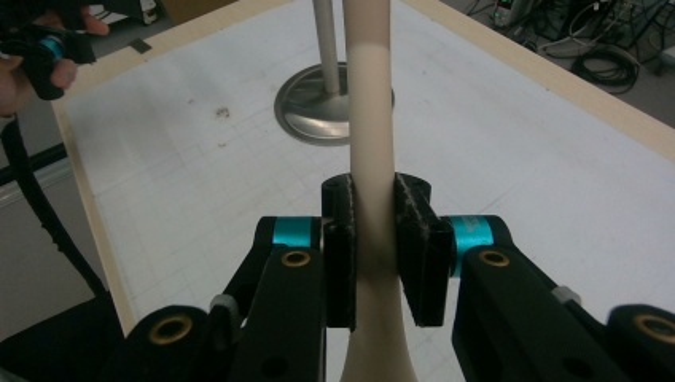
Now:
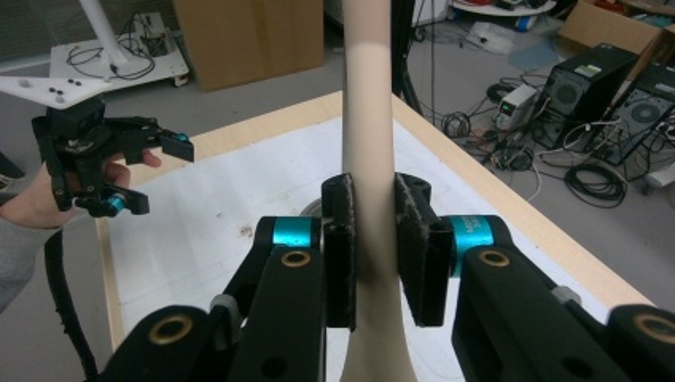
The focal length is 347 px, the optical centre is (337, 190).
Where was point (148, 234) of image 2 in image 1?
[117, 128]
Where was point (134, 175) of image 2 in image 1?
[95, 76]
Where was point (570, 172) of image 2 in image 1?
[577, 62]
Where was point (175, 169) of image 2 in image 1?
[139, 64]
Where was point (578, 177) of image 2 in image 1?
[586, 66]
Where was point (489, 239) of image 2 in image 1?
on the gripper
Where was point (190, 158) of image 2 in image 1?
[135, 13]
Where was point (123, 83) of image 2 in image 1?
hidden
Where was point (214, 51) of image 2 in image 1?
out of view
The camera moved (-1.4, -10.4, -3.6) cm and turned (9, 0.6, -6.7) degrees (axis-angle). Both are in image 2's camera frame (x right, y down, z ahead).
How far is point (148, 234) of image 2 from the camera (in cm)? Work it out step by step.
In image 1: (117, 128)
Lens distortion: small
Without the rotation = (117, 128) rotated by (-9, -0.6, 6.7) degrees = (122, 158)
Disparity in y = 158 - 234 = -76 px
Pixels from centre = 158 - 190 = -32 px
Depth = (focal length * move down - pixels from centre * move ahead) / disparity = (347 * (-10.4) - (-32) * (-3.6)) / (-76) = (-3608.8 - 115.2) / (-76) = -3724 / (-76) = 49.0 cm
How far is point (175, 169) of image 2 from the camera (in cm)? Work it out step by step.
In image 1: (139, 64)
Lens distortion: small
Without the rotation = (139, 64) rotated by (-9, -0.6, 6.7) degrees = (156, 101)
Disparity in y = 101 - 169 = -68 px
Pixels from centre = 101 - 190 = -89 px
Depth = (focal length * move down - pixels from centre * move ahead) / disparity = (347 * (-10.4) - (-89) * (-3.6)) / (-68) = (-3608.8 - 320.4) / (-68) = -3929.2 / (-68) = 57.8 cm
